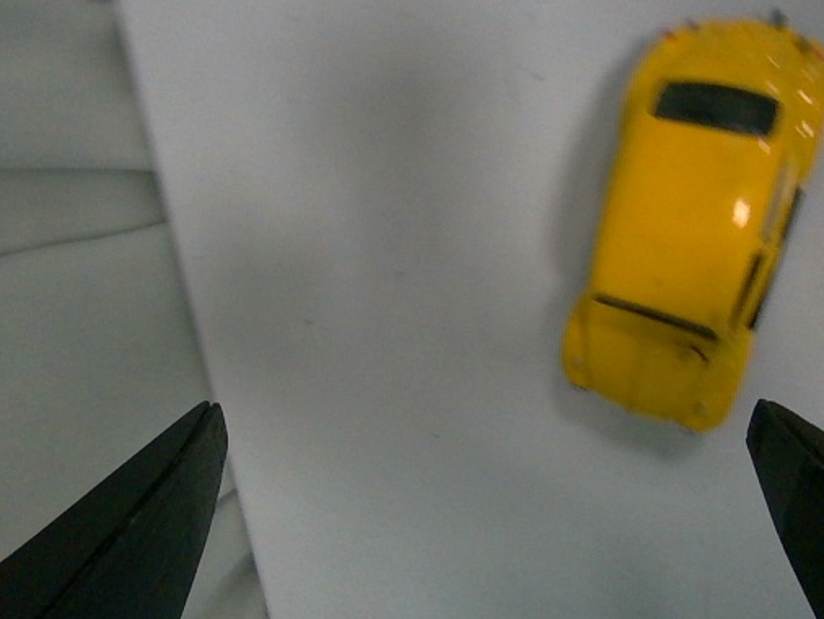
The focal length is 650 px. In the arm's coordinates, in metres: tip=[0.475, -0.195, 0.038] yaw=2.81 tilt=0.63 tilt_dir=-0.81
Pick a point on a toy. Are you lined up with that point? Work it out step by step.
Toy: pixel (728, 98)
Spot straight below the gripper: (606, 301)
Gap right in the image ≈ 0.021 m
Gap up in the image ≈ 0.049 m
Image right, in the arm's axes = (cos(yaw), sin(yaw)) = (cos(2.81), sin(2.81)) = (-0.946, 0.326)
Image up, in the arm's axes = (-sin(yaw), cos(yaw)) = (-0.326, -0.946)
Move = gap right · image right + gap up · image up = 0.021 · (-0.946, 0.326) + 0.049 · (-0.326, -0.946) = (-0.036, -0.040) m
New position = tip + move = (0.475, -0.195) + (-0.036, -0.040) = (0.439, -0.235) m
Length of the move = √((-0.036)² + (-0.040)²) = 0.054 m
Lined up (within 0.02 m)? 0.054 ≥ 0.02, so no
